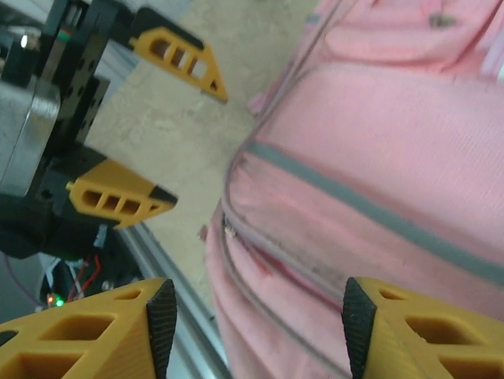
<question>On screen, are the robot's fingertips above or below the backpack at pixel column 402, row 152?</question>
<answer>The robot's fingertips appear below the backpack at pixel column 402, row 152 in the picture.</answer>
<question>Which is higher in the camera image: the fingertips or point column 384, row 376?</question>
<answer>In the camera image, the fingertips appear higher than point column 384, row 376.</answer>
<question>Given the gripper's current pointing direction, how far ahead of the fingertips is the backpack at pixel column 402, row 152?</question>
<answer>12.2 centimetres more.</answer>
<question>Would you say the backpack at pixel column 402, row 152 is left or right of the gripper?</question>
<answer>Right, that's it.</answer>
